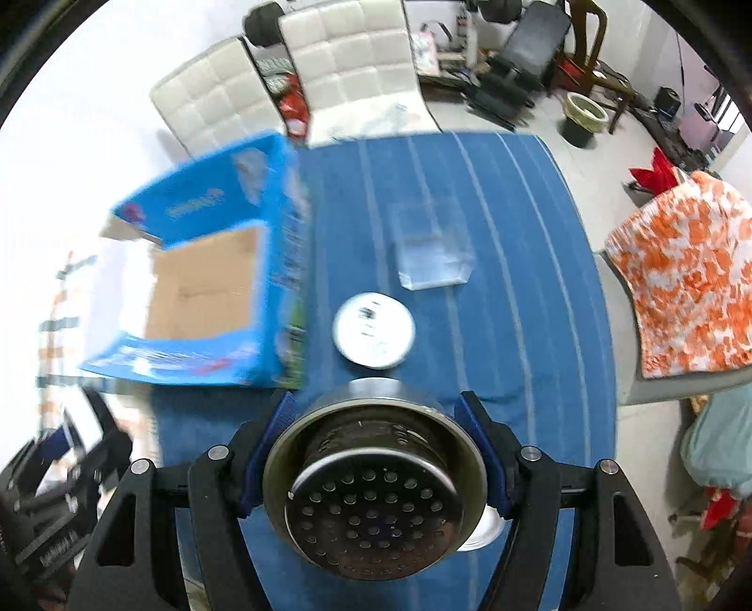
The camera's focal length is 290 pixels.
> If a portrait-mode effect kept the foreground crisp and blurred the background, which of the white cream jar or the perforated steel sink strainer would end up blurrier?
the white cream jar
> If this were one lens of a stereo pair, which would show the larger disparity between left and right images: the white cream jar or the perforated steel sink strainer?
the perforated steel sink strainer
